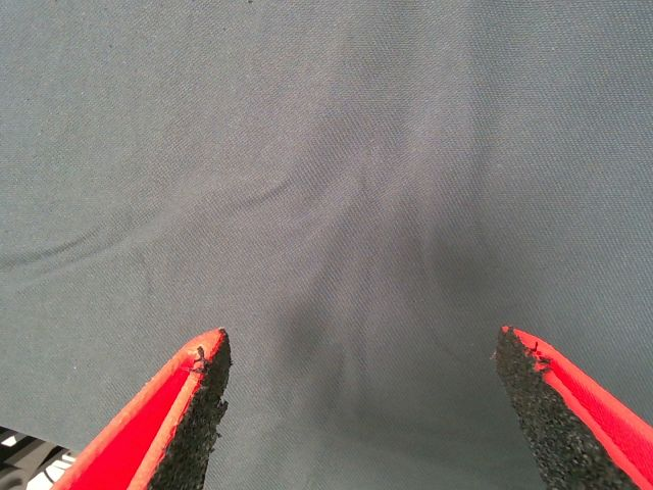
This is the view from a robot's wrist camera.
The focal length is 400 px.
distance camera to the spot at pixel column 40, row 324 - 15 cm.
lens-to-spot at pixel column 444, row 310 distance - 15 cm.
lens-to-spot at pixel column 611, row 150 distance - 13 cm.
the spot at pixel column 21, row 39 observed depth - 13 cm.
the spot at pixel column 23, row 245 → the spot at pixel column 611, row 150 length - 22 cm.
